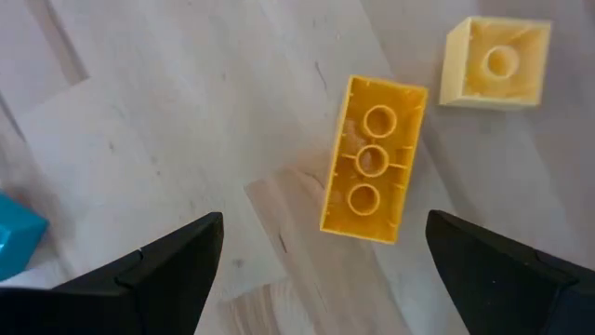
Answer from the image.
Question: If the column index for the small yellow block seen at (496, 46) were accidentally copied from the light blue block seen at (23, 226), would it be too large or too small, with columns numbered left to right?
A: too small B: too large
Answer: A

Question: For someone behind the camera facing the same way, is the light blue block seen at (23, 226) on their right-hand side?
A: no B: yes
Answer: A

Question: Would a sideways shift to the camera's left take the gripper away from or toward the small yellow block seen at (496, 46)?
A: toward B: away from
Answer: B

